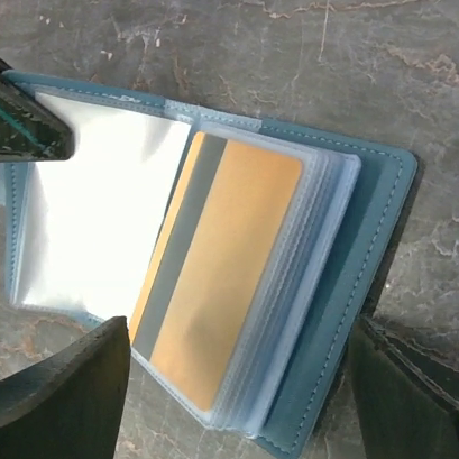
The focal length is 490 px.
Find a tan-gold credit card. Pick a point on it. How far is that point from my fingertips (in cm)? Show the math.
Where the fingertips would meet: pixel (238, 325), depth ≈ 15.0 cm
Tan-gold credit card: pixel (237, 182), depth ≈ 16.1 cm
Ahead = object depth - fingertip depth = 16.1 - 15.0 = 1.1 cm
Right of the fingertips ≈ 0.0 cm
Down from the fingertips ≈ -4.6 cm
Total distance = sqrt(ahead^2 + right^2 + down^2) = sqrt(1.1^2 + 0.0^2 + (-4.6)^2) = 4.7 cm
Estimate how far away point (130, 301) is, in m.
0.197
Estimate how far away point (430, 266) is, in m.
0.142
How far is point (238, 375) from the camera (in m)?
0.154
